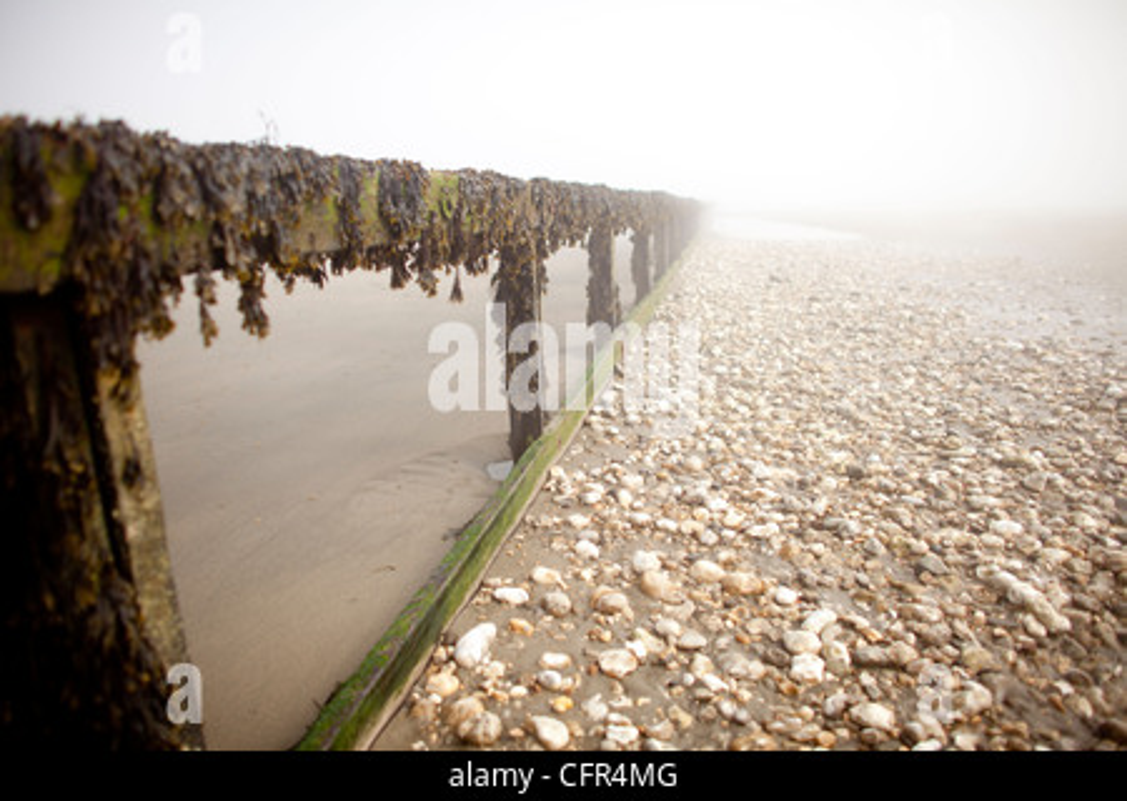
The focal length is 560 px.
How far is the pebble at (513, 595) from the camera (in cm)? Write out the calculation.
Endpoints: (492, 594), (529, 597)
Actual span ≈ 20.4 cm
Span in the image = √((529 - 492)² + (597 - 594)²) = 37 px
Distance = focal length · actual span / span in the image = 560 · 20.4 / 37 = 308.8 cm
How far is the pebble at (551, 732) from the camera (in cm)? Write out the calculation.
Endpoints: (530, 731), (569, 731)
Actual span ≈ 16.1 cm
Span in the image = 569 - 530 = 39 px
Distance = focal length · actual span / span in the image = 560 · 16.1 / 39 = 231.2 cm
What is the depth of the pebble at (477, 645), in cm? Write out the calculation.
Endpoints: (488, 622), (464, 668)
Actual span ≈ 24.7 cm
Span in the image = √((488 - 464)² + (668 - 622)²) = 52 px
Distance = focal length · actual span / span in the image = 560 · 24.7 / 52 = 266.0 cm
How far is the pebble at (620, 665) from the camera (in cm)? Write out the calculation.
Endpoints: (597, 663), (638, 663)
Actual span ≈ 19.5 cm
Span in the image = 638 - 597 = 41 px
Distance = focal length · actual span / span in the image = 560 · 19.5 / 41 = 266.3 cm
